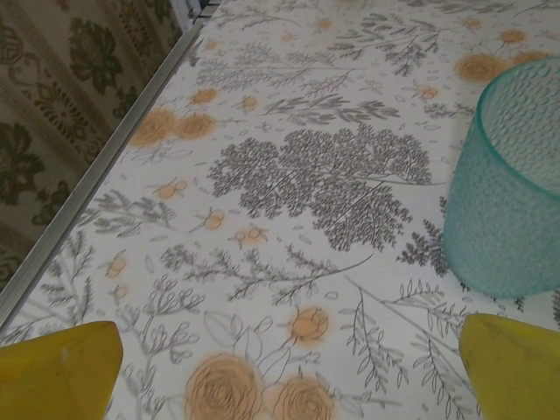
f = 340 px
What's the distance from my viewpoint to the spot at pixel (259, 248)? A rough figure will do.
Around 215mm.
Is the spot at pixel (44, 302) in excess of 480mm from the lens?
Nope.
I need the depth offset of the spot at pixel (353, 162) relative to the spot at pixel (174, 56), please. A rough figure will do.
Around -155mm.
